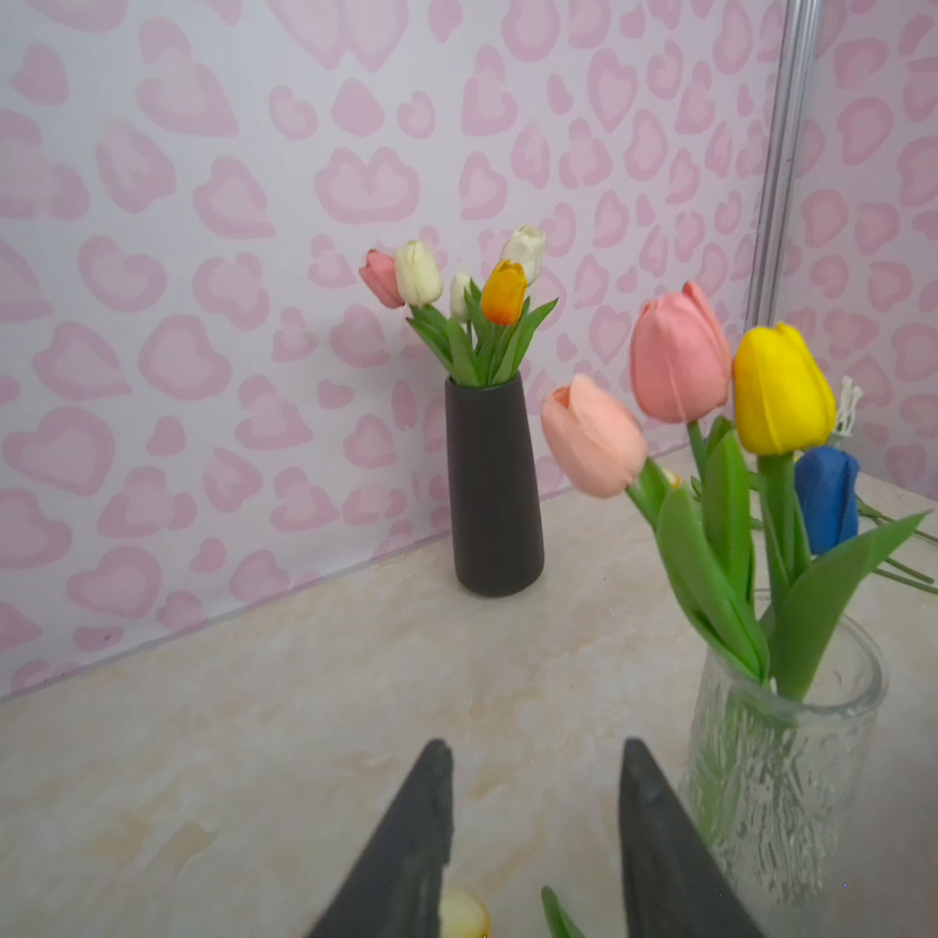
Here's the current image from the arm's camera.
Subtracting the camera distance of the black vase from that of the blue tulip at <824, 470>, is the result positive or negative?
Negative.
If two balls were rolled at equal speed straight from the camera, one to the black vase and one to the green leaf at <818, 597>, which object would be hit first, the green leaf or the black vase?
The green leaf.
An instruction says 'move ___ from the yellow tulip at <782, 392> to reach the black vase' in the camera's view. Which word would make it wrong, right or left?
Right.
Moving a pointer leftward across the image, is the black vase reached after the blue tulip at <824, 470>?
Yes.
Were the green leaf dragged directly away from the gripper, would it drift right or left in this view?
Right.
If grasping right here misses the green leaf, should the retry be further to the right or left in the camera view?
Right.
